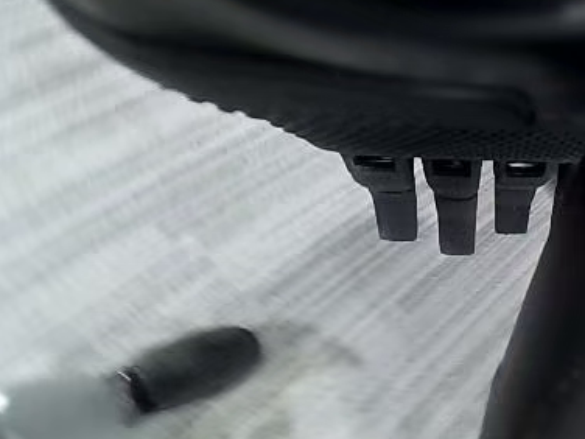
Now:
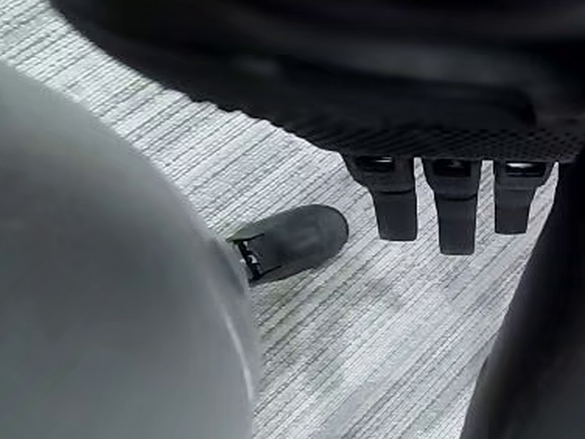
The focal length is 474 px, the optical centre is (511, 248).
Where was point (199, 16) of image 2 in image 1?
on the gripper
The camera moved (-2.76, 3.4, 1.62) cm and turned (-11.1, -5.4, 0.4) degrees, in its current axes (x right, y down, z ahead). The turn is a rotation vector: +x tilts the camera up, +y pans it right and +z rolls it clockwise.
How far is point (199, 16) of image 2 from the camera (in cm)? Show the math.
Same point in image 1: it moves with the camera, so can't triangulate
Estimated depth ~ 5.3 cm
